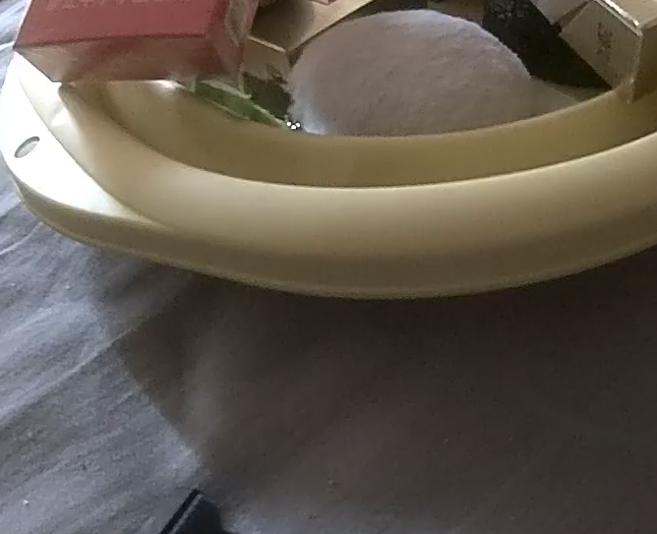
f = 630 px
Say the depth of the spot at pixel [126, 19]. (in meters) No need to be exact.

0.12

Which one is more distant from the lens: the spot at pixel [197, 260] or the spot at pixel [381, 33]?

spot at pixel [381, 33]

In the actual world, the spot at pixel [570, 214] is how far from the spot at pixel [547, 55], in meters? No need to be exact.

0.06

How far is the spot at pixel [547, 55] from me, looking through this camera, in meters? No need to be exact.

0.14

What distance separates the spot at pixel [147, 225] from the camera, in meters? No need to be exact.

0.11

